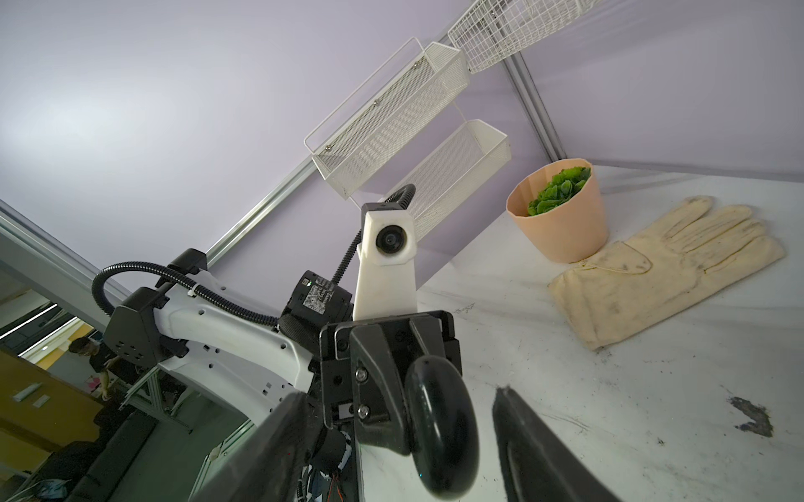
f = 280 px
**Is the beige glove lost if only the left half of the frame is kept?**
yes

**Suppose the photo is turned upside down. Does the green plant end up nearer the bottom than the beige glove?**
yes

